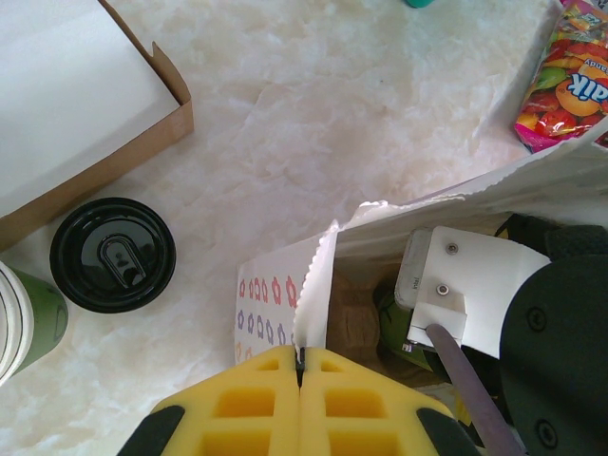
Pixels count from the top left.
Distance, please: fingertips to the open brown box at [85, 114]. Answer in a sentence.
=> Distance from the claw tips to the open brown box at [85, 114] is estimated at 31.1 centimeters.
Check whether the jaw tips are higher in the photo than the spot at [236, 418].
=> Yes.
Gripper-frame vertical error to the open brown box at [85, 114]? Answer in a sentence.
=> The up/down move of the end effector in its own frame that lines it up with the open brown box at [85, 114] is 2.3 centimeters up.
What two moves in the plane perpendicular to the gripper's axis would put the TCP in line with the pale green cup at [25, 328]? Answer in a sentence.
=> The sideways and vertical offset from the gripper's axis to the pale green cup at [25, 328] is 15.3 centimeters to the left and 6.7 centimeters down.
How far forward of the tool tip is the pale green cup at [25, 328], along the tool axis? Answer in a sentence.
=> Along the gripper's pointing direction, the pale green cup at [25, 328] lies ahead of the fingertips by 9.1 centimeters.
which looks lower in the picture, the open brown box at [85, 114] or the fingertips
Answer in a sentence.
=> The fingertips are lower in the picture.
